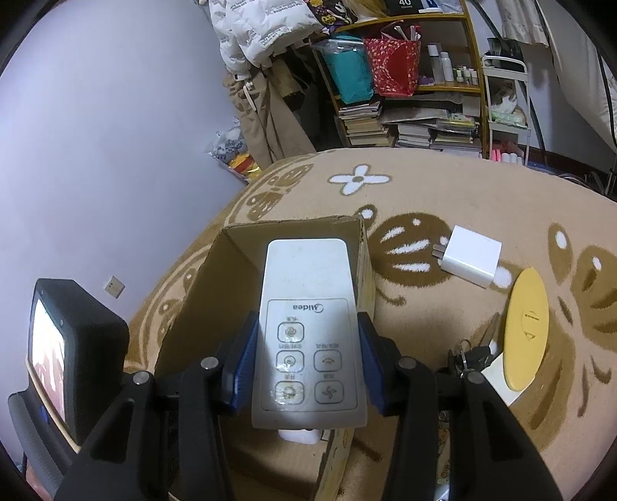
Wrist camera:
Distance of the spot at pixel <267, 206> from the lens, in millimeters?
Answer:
About 469mm
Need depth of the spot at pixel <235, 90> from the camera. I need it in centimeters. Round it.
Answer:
About 90cm
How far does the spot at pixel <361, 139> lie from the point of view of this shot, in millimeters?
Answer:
About 1040mm
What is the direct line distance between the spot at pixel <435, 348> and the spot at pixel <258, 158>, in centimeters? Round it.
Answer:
About 115cm
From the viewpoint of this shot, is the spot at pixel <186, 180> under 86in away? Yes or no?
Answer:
Yes
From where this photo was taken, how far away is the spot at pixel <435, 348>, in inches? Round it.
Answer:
About 7in
